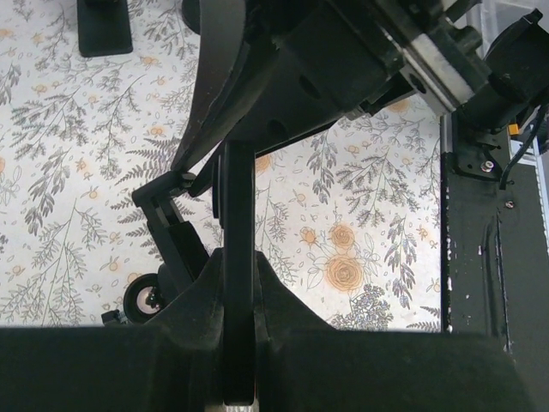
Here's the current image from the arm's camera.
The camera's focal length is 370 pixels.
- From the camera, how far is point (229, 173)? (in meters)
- ~0.094 m.
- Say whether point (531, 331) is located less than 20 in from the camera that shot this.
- Yes.
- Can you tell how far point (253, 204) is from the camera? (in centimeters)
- ~9.3 cm.
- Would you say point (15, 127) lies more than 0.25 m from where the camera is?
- Yes.
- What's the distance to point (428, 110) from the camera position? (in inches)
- ~20.5 in.
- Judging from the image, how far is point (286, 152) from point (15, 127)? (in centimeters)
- ~33.0 cm.
